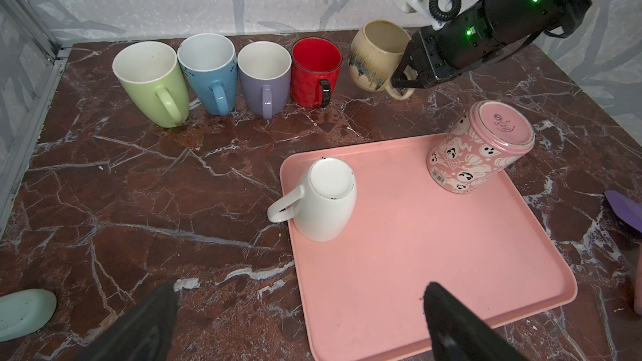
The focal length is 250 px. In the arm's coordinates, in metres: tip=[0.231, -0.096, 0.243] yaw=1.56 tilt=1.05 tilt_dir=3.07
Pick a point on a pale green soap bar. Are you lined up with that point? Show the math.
Pale green soap bar: pixel (14, 315)
Where the gripper would land, going straight down: (282, 319)
Offset right in the picture: about -0.274 m
Offset up in the picture: about 0.003 m
Picture right, in the arm's axes = (cos(yaw), sin(yaw)) = (cos(1.56), sin(1.56)) = (0.011, 1.000)
Picture up, in the arm's axes = (-sin(yaw), cos(yaw)) = (-1.000, 0.011)
Move = offset right * picture right + offset up * picture up = -0.274 * (0.011, 1.000) + 0.003 * (-1.000, 0.011) = (-0.006, -0.274) m
Goal = tip + move = (0.231, -0.096) + (-0.006, -0.274) = (0.225, -0.370) m
Length of the move = sqrt((-0.006)^2 + (-0.274)^2) = 0.274 m
Lined up (within 0.02 m)? 0.274 >= 0.02, so no
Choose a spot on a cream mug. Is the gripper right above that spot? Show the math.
Cream mug: pixel (375, 53)
Where the gripper would land, going straight down: (282, 319)
Offset right in the picture: about 0.127 m
Offset up in the picture: about 0.326 m
Picture right, in the arm's axes = (cos(yaw), sin(yaw)) = (cos(1.56), sin(1.56)) = (0.011, 1.000)
Picture up, in the arm's axes = (-sin(yaw), cos(yaw)) = (-1.000, 0.011)
Move = offset right * picture right + offset up * picture up = 0.127 * (0.011, 1.000) + 0.326 * (-1.000, 0.011) = (-0.325, 0.131) m
Goal = tip + move = (0.231, -0.096) + (-0.325, 0.131) = (-0.094, 0.035) m
Length of the move = sqrt((-0.325)^2 + 0.131^2) = 0.350 m
Lined up (within 0.02 m)? 0.350 >= 0.02, so no
